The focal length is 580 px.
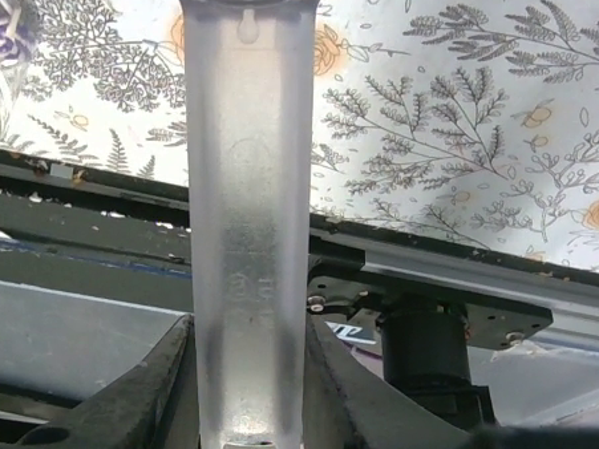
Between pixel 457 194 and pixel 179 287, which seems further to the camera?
pixel 179 287

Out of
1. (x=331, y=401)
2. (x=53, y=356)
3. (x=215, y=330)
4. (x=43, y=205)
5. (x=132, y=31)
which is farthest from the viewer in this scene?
(x=53, y=356)

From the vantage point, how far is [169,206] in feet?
1.226

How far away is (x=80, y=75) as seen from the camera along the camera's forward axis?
10.74 inches

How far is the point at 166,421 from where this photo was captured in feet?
0.266

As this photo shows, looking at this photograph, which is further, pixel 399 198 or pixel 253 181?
pixel 399 198

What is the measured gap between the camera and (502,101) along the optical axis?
28.7cm

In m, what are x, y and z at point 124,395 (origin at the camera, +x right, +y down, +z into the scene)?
(-0.027, 0.027, 0.087)

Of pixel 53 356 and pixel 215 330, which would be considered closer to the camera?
pixel 215 330

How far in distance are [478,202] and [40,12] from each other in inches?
10.13

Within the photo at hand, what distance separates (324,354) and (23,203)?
311 mm

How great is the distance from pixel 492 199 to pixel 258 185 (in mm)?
276

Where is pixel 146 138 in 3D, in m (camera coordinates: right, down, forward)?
(-0.084, -0.046, 0.310)

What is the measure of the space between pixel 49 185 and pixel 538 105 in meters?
0.286

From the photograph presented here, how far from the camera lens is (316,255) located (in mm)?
404

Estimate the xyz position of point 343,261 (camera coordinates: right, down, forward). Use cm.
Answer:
(3.0, 2.6, 40.8)

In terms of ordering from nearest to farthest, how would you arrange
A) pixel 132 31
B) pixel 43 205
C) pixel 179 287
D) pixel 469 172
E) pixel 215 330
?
pixel 215 330 < pixel 132 31 < pixel 469 172 < pixel 43 205 < pixel 179 287

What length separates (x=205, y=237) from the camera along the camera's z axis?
0.107 m

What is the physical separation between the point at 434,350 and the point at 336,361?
1.046 feet

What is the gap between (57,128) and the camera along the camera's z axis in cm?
30.2

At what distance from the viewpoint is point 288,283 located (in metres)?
0.112

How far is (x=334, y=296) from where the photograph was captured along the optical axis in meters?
0.444

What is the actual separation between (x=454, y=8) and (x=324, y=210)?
0.150m
